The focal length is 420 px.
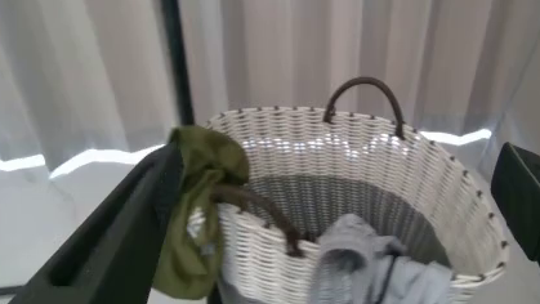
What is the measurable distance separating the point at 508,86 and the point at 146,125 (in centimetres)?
126.6

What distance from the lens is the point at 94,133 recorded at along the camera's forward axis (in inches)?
58.25

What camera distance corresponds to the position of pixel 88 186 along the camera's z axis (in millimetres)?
1321

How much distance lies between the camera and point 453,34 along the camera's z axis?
1312mm

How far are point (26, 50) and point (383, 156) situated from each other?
111.9 centimetres

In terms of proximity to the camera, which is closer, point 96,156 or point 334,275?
point 334,275

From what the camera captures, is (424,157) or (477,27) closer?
(424,157)

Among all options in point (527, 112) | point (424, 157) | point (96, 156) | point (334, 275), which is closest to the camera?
point (334, 275)

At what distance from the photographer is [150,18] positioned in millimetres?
1251

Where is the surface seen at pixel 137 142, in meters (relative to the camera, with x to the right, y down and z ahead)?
(-0.452, -0.030, 1.486)

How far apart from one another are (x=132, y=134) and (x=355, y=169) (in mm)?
948

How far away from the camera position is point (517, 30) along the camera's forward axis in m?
1.319

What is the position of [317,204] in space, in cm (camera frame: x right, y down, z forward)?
(10.0, 10.9, 85.5)

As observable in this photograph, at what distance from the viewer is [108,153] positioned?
57.44 inches

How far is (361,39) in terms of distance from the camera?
4.248 feet

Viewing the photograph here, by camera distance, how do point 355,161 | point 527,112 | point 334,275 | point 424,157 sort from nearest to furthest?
point 334,275 < point 424,157 < point 355,161 < point 527,112

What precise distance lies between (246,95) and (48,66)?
1.981 feet

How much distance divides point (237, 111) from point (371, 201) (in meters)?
0.305

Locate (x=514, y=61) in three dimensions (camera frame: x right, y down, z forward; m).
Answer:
(0.834, -0.310, 1.360)

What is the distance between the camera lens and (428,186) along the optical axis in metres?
0.663

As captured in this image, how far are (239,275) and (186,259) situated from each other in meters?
0.075

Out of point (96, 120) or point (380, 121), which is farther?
point (96, 120)

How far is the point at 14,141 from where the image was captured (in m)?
1.470
